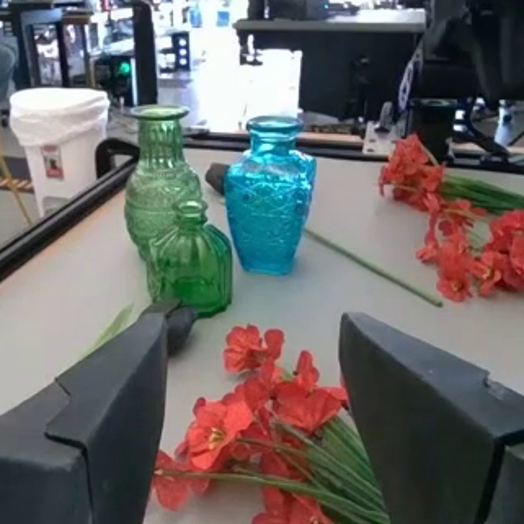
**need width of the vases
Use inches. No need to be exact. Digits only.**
3

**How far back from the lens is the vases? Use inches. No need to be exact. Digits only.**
17

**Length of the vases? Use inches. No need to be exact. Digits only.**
5

